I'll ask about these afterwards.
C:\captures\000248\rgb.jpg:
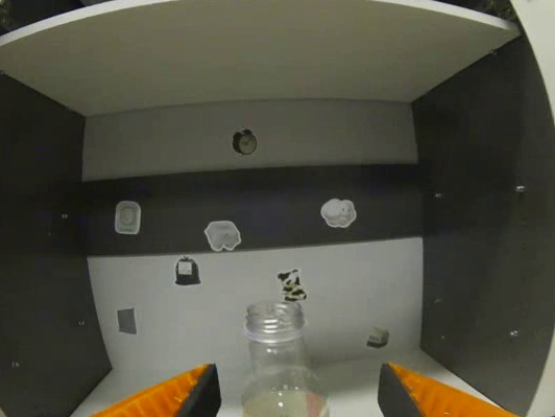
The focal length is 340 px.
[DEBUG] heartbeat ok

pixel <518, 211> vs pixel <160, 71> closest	pixel <518, 211>
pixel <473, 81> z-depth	11.4 inches
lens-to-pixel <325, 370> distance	16.3 inches
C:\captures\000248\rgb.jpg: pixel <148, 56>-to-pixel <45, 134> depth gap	1.7 inches
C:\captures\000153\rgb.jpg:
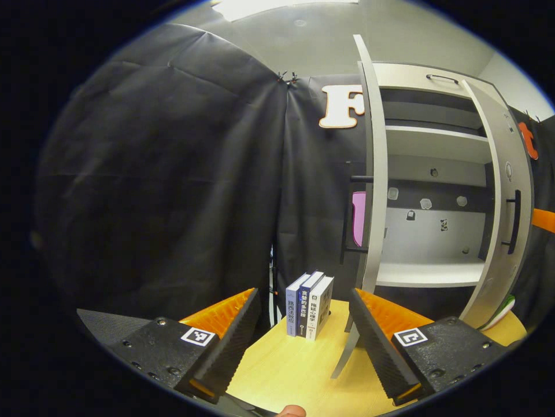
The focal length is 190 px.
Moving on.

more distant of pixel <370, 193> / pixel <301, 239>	pixel <301, 239>
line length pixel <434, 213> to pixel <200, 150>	32.3 inches
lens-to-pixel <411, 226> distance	21.1 inches
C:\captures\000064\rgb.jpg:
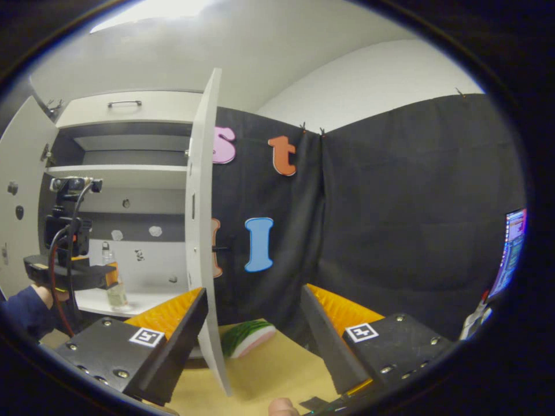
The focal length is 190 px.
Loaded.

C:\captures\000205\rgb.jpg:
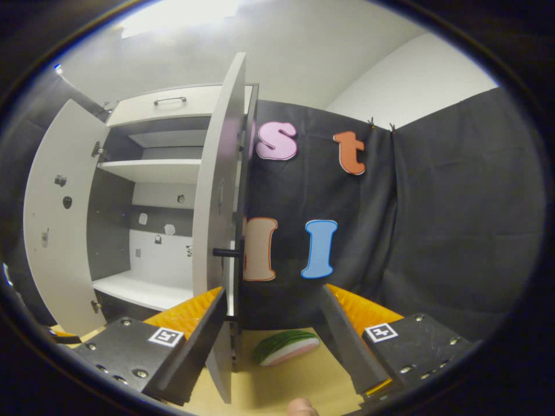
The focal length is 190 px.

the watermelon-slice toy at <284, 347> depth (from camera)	19.8 inches
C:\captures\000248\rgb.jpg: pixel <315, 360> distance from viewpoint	16.7 inches
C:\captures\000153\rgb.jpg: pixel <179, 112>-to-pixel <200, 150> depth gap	3.8 inches
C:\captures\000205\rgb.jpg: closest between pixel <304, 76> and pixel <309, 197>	pixel <309, 197>
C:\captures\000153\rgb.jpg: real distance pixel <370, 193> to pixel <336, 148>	19.0 inches
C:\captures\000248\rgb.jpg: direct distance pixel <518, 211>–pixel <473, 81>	6.5 inches
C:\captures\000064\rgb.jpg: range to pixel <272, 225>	37.6 inches
